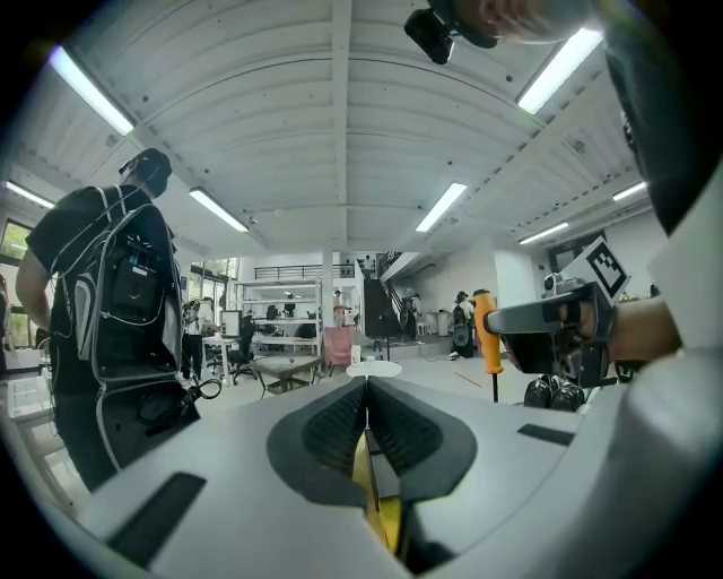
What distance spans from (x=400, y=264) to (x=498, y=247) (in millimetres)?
2876

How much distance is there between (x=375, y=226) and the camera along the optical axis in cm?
347.1

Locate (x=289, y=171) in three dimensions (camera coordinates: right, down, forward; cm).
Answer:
(-95.8, -153.1, 179.8)

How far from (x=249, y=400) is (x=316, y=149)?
3.286m

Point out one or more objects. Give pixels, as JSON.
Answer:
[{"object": "screwdriver", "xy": [488, 331]}]

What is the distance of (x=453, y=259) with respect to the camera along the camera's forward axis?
4.846 metres

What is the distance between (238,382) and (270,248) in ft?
9.969

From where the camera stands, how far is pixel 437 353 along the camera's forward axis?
4.081 metres

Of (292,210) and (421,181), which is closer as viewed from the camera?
(421,181)

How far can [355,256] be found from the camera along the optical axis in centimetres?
638.2

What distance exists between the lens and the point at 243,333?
2.550 m

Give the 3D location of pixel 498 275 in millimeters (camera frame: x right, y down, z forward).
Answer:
(3088, -394, 3385)

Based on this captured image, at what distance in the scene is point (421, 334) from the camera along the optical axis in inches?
218.86

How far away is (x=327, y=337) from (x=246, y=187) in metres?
3.033

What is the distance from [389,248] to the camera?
4142 millimetres

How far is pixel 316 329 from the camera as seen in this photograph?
10.896 feet

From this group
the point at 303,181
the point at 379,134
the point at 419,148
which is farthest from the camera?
the point at 303,181

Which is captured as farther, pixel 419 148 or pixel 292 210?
pixel 292 210
